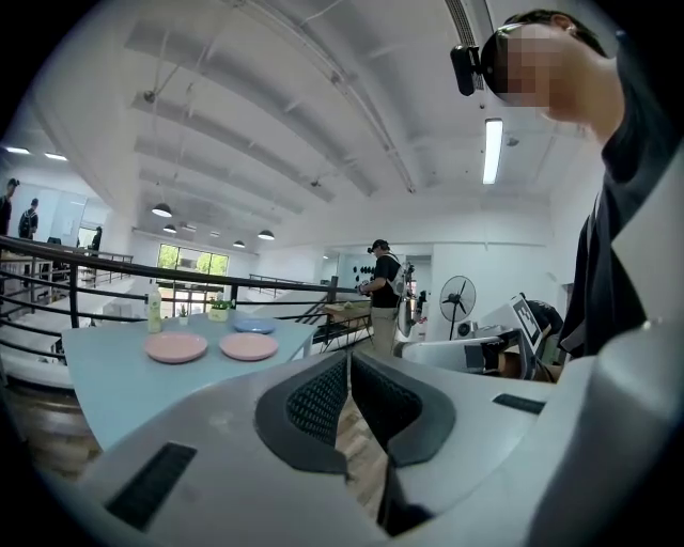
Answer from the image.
**How far does the camera sit from the point at (x=325, y=225)? (Unit: m)**
4.71 meters.

**What's the distance from my viewpoint to the point at (x=331, y=146)? (Unit: m)**
2.63 meters.

**Please compute the straight-line distance between the point at (x=346, y=190) and the point at (x=283, y=154). (Unit: m)**
1.81 meters.

**in the picture how much farther away the point at (x=335, y=185) is than the point at (x=383, y=342)
(Unit: m)**
2.20 meters.

**At what distance from the camera does the point at (x=465, y=146) appear? (Unit: m)**
1.75 meters.

**From this vantage point, how far off is the point at (x=283, y=154)? (Unit: m)**
2.94 meters.

**How far away from the viewer does the point at (x=346, y=190) sit? (Unit: m)**
4.04 meters.

